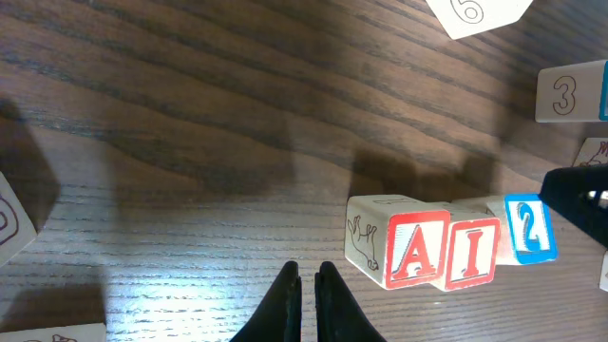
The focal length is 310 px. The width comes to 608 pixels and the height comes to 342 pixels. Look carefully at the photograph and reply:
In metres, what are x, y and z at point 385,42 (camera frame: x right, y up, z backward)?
(0.034, 0.055, -0.132)

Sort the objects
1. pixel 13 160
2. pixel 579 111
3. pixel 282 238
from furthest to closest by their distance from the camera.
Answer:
pixel 579 111 > pixel 282 238 > pixel 13 160

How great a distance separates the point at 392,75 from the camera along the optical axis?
0.136 meters

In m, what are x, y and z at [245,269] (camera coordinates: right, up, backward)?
(-0.024, -0.039, -0.122)

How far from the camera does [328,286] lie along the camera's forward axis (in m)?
0.078

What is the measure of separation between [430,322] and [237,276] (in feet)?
0.371

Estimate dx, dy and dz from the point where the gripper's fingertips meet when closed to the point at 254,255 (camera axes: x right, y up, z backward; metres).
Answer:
(-0.020, 0.000, -0.028)

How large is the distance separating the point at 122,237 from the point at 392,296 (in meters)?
0.124

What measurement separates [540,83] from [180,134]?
0.190m

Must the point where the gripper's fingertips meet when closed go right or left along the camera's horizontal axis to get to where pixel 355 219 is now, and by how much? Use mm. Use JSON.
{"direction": "right", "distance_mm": 21}

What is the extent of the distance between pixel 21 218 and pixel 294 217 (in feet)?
0.286

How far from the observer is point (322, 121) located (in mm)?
126

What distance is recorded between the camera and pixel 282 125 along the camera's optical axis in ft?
0.393

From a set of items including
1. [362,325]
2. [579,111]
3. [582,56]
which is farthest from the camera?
[582,56]

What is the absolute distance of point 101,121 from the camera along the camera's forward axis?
0.097 meters

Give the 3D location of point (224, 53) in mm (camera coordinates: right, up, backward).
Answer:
(-29, 41, -108)

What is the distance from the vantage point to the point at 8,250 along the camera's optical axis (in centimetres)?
7.9

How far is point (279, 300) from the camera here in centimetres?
7.1

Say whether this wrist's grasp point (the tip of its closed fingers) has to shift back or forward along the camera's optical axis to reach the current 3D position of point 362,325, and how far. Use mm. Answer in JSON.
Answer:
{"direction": "back", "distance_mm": 33}

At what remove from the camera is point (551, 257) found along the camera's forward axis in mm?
141

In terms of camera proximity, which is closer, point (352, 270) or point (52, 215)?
point (52, 215)

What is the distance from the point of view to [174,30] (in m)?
0.101

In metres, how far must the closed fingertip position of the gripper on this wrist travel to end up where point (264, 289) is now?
0.038

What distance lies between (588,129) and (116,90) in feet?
0.864

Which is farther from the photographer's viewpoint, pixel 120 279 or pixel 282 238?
pixel 282 238

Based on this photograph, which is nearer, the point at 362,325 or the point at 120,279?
the point at 362,325
